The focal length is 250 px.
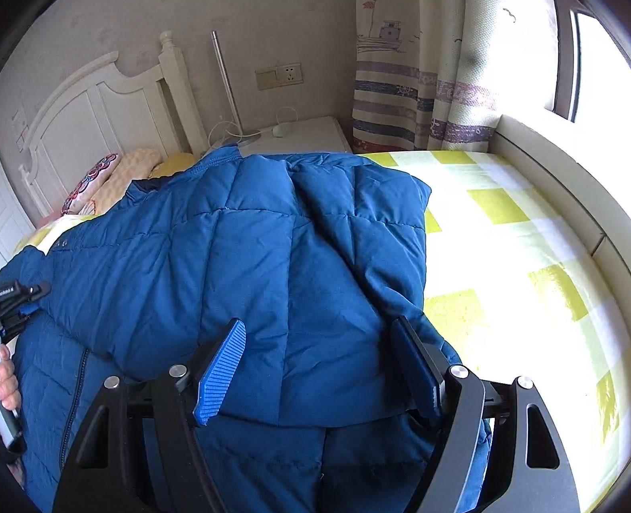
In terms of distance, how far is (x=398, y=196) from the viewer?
0.166m

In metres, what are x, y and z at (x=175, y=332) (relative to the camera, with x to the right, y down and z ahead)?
(-0.079, 0.042, 0.118)

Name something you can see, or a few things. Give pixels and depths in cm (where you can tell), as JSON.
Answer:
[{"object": "bed", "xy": [506, 243], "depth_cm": 16.5}, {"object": "white nightstand", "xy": [306, 135], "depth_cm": 71.2}, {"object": "striped curtain", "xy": [418, 76]}, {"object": "lamp pole", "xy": [227, 85], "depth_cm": 66.8}, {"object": "wall socket", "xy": [279, 74], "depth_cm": 70.8}, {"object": "headboard", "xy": [96, 112]}]

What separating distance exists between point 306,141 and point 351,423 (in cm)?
72.2

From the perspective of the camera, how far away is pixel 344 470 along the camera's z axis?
71 mm

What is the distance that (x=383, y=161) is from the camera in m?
0.269

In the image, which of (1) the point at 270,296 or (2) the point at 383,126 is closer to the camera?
(1) the point at 270,296

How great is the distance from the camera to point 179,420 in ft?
0.162

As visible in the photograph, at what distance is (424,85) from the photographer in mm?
366

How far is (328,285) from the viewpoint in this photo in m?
0.127

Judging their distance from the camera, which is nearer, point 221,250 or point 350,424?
point 350,424

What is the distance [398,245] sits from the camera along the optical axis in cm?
13.7

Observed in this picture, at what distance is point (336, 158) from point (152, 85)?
92.7cm

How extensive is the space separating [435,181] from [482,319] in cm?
15.9

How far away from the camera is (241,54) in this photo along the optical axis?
2.064 ft

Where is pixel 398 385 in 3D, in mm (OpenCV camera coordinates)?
(37, 57, 94)

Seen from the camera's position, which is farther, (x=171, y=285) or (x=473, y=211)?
(x=473, y=211)

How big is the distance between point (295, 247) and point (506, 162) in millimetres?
326
